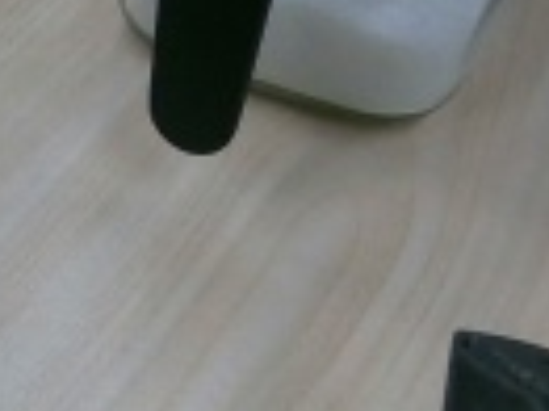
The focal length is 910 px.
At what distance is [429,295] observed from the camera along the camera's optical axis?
0.561 ft

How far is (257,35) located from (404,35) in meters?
0.043

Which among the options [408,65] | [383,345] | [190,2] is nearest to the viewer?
[190,2]

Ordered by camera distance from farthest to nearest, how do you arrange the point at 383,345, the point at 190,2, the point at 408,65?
the point at 408,65 → the point at 383,345 → the point at 190,2

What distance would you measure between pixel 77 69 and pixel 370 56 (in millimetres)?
60

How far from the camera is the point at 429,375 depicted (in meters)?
0.160

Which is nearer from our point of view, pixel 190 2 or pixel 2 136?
pixel 190 2

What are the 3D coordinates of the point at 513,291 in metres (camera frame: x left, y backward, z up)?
(-0.041, -0.175, -0.016)

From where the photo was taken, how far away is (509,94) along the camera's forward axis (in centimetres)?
20.7

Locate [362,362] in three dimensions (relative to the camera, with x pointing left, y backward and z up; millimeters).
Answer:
(-14, -160, -27)

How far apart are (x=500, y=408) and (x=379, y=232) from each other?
0.089 m

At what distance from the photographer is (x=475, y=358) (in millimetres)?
96

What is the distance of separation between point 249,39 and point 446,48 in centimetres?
5.3

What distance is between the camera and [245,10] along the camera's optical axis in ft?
0.462

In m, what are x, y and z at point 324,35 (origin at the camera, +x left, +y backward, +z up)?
(-0.008, -0.179, 0.031)

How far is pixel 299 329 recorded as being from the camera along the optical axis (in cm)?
16.2

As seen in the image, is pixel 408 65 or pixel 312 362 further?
pixel 408 65

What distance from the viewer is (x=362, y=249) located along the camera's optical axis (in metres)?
0.175

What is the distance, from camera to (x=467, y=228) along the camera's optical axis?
182 millimetres

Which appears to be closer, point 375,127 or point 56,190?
point 56,190

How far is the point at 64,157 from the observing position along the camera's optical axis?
7.06 inches

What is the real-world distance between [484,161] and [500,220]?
15 millimetres
